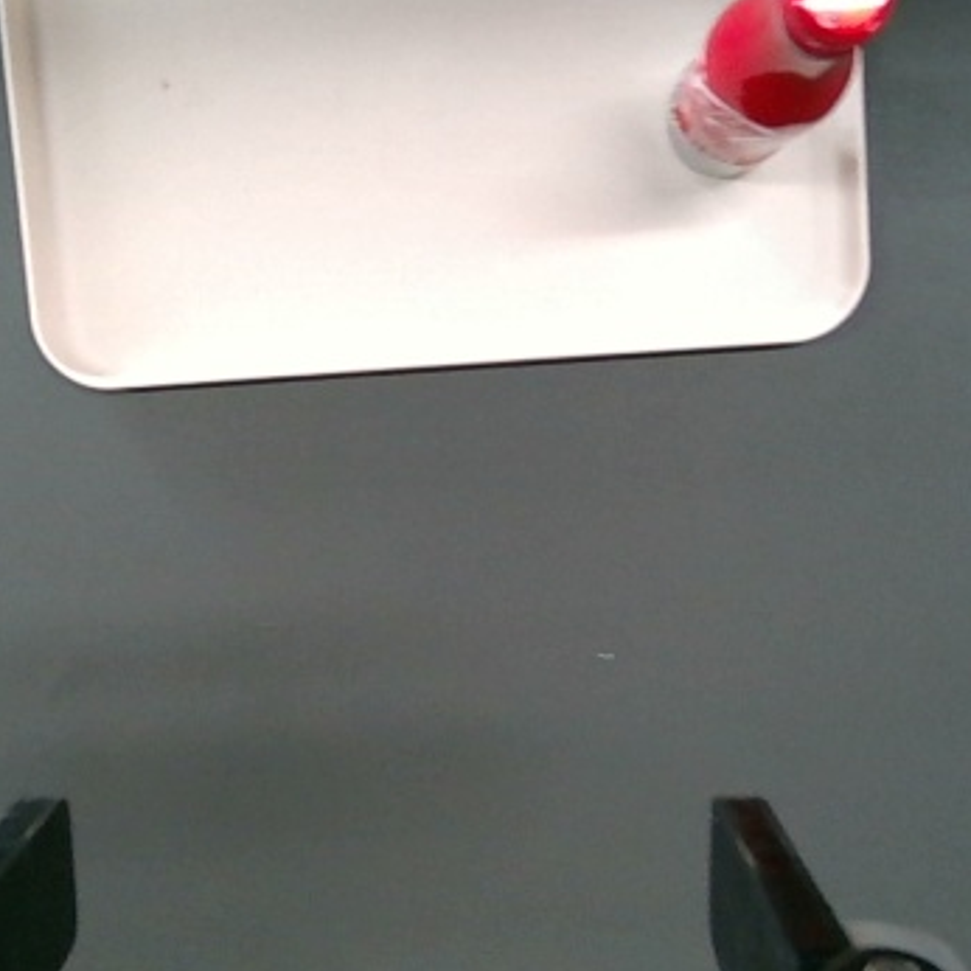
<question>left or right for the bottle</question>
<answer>Right, no doubt.</answer>
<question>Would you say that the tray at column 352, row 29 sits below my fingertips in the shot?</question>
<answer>No.</answer>
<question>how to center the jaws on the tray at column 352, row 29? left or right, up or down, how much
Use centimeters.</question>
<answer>Translate 3.5cm to the left and 19.6cm up.</answer>
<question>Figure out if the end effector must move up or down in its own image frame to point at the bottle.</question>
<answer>Looks like up.</answer>
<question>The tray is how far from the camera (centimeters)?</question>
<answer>48.5cm, roughly.</answer>
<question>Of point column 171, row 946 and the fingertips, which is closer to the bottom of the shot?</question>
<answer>Point column 171, row 946 is nearer the bottom of the shot than the fingertips.</answer>
